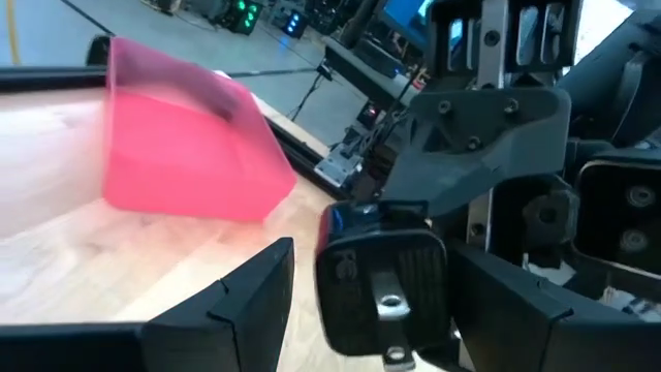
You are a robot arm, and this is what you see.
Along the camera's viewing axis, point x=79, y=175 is 30.8 cm out.
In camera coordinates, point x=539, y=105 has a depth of 11.7 cm.
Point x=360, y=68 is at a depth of 91.5 cm.
